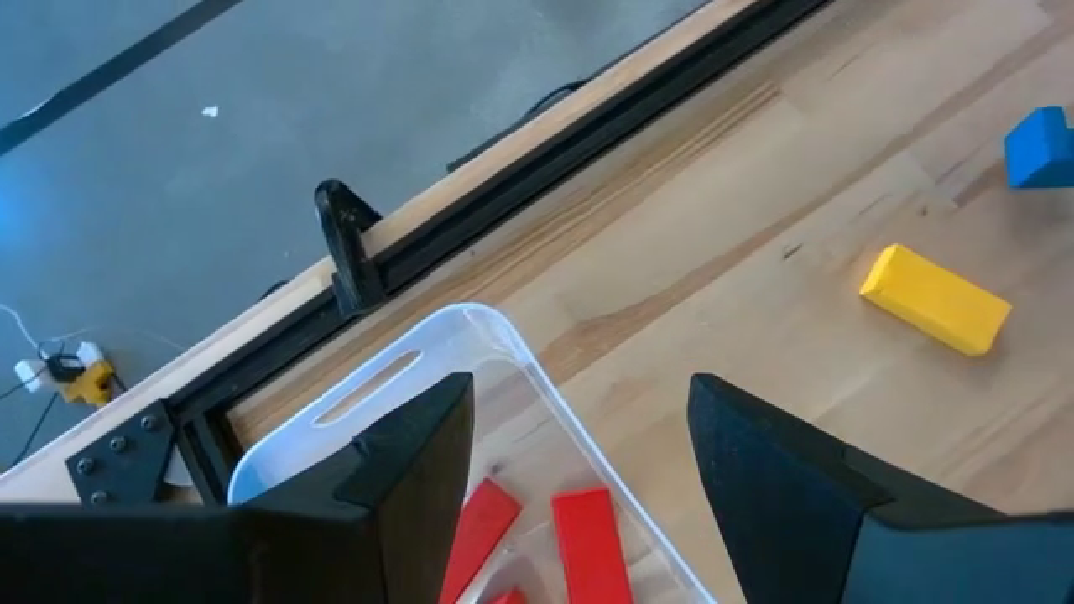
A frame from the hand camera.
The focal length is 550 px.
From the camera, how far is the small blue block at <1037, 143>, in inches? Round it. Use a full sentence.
The small blue block at <1037, 143> appears at a camera distance of 10 in.

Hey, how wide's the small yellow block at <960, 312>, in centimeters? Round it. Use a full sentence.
The width across the small yellow block at <960, 312> works out to 3 cm.

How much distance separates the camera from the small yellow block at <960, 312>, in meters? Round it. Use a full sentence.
In this image, the depth of the small yellow block at <960, 312> is roughly 0.27 m.

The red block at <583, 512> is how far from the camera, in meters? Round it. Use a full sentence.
From the lens, the red block at <583, 512> is about 0.26 m away.

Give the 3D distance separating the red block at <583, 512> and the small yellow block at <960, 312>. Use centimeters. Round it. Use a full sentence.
From the red block at <583, 512> to the small yellow block at <960, 312> it is 21 cm.

